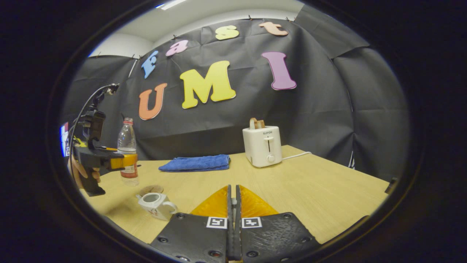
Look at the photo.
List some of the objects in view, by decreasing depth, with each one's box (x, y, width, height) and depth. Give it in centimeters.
- orange letter: [139, 83, 28, 37], 72.4 cm
- yellow letter: [180, 61, 56, 48], 64.3 cm
- purple letter: [262, 52, 35, 38], 55.3 cm
- blue towel: [159, 154, 71, 18], 47.4 cm
- white toaster: [243, 126, 39, 41], 40.7 cm

